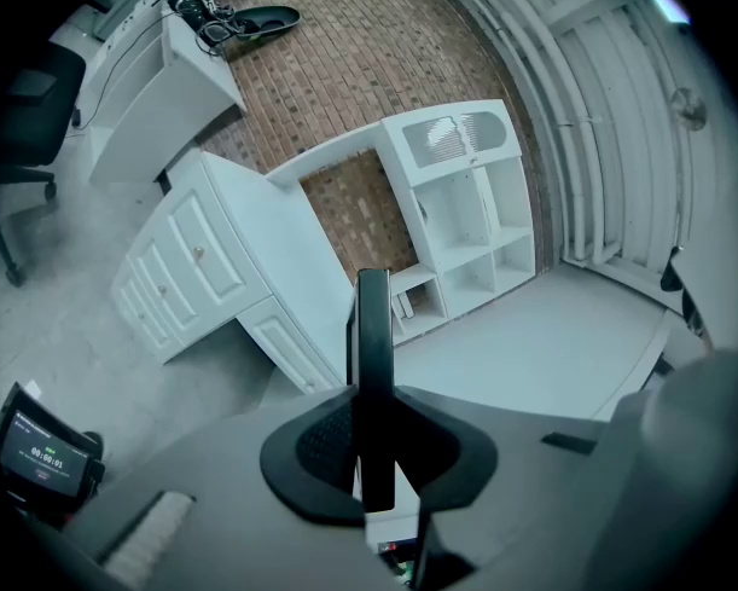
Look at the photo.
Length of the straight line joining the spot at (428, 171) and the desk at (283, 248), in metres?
0.645
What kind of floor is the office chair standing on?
It is standing on a smooth, pale grey floor.
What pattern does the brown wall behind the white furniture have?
It has a brick pattern with some darker bricks scattered through it.
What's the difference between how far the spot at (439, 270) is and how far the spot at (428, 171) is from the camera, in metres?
0.211
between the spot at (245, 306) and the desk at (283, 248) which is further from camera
desk at (283, 248)
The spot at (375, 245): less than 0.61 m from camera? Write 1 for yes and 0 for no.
0
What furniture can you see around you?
White desk with drawers and shelves, black office chair
